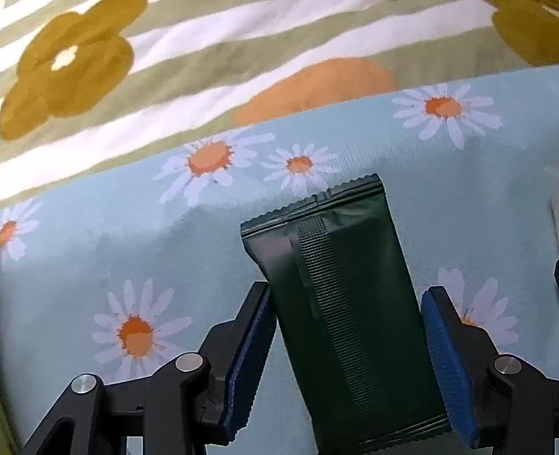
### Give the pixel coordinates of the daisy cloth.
column 182, row 265

